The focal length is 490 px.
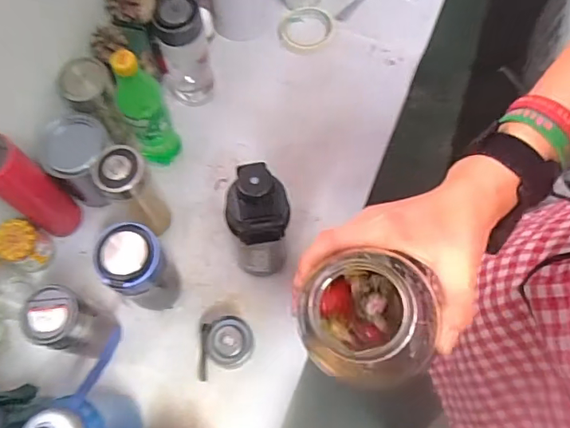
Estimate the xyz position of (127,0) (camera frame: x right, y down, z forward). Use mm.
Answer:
(-221, -299, 669)

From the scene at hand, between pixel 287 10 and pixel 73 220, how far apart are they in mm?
496

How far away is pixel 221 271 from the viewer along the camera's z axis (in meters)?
0.70

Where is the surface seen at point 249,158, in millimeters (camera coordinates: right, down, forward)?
(-58, -88, 781)

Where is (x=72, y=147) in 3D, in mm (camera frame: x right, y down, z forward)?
(-290, -91, 642)

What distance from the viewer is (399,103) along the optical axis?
80.9 cm

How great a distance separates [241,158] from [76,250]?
0.29 m

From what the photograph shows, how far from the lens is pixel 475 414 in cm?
60.2

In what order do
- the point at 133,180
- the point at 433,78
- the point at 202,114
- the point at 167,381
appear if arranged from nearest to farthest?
the point at 133,180, the point at 167,381, the point at 202,114, the point at 433,78

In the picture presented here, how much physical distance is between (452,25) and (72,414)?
1.29m

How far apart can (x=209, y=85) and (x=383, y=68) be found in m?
0.28

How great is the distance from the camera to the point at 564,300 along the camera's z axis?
0.45m

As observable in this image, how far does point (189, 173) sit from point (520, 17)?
106.0 cm

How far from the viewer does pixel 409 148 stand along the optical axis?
1.40m

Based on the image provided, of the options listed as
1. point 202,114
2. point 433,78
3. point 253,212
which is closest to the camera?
point 253,212

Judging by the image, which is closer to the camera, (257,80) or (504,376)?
(504,376)

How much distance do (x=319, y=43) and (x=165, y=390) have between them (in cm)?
58.8

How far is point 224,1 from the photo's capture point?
0.82 m

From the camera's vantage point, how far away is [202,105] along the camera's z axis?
0.80 m

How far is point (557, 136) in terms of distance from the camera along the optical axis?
0.36 metres

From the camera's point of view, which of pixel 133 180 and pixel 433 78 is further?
pixel 433 78

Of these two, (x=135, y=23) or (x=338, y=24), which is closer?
(x=135, y=23)

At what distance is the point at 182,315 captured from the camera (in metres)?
0.69
